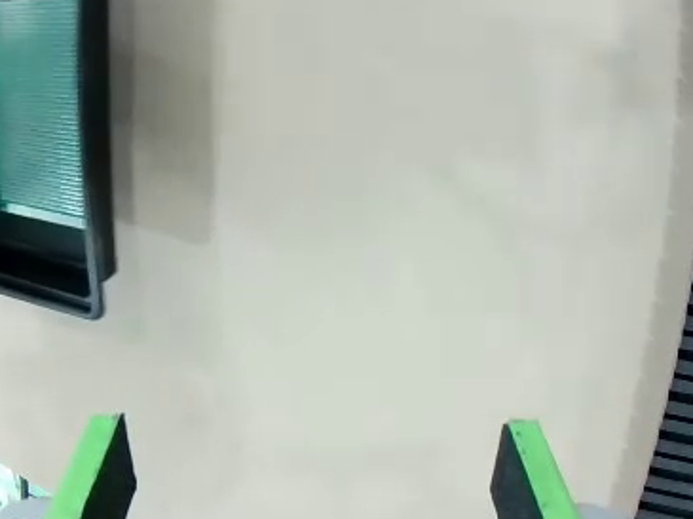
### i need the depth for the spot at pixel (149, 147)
~32.2 cm

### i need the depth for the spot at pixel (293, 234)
~29.6 cm

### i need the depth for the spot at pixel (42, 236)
~33.7 cm

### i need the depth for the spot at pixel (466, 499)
~29.2 cm

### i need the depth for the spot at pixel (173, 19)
~29.5 cm

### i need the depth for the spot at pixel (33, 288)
~31.5 cm

